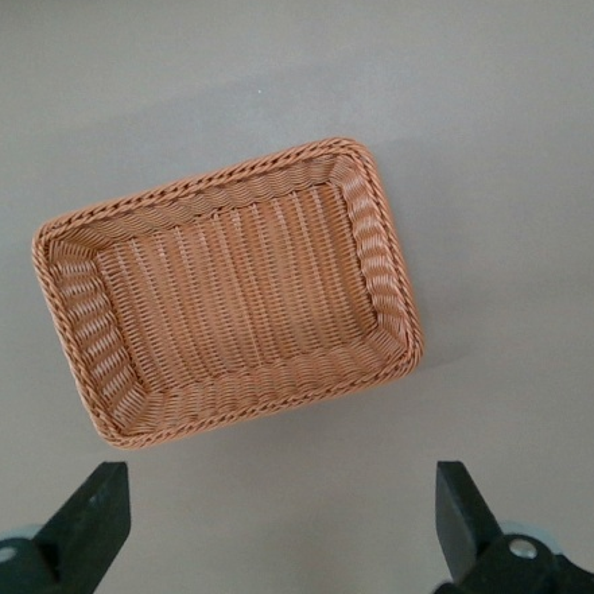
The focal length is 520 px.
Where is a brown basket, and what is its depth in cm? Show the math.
Pixel: (241, 291)
Endpoints: (63, 345), (398, 247)
Apparent size = sqrt((398 - 63)**2 + (345 - 247)**2) = 349 px
Real size ~ 34.0 cm
Depth = focal length * real size / apparent size = 520 * 34.0 / 349 = 50.7 cm
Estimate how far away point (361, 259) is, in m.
0.554
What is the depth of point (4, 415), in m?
0.581
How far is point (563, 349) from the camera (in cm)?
57.6
